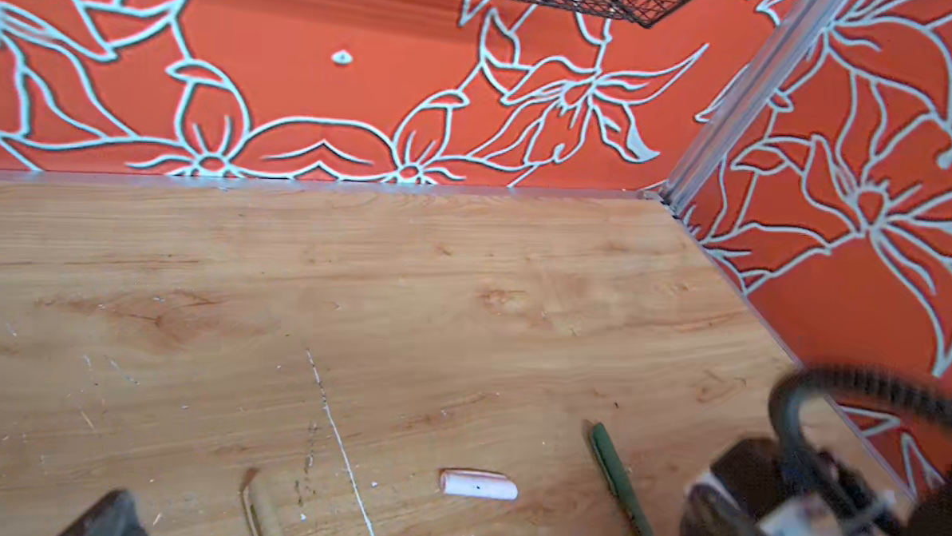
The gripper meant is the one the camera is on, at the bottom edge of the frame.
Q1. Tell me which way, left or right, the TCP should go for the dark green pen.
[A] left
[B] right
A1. [B]

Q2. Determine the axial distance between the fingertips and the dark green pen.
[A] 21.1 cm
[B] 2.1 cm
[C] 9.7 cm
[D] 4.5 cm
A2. [A]

